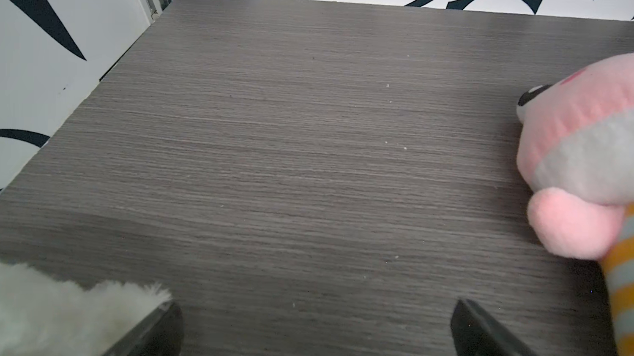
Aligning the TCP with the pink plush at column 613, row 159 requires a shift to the right.
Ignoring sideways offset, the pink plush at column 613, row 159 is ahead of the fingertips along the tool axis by 53mm.
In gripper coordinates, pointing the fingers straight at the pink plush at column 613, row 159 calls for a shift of 138mm to the right and 28mm up.
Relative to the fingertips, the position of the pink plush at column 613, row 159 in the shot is higher.
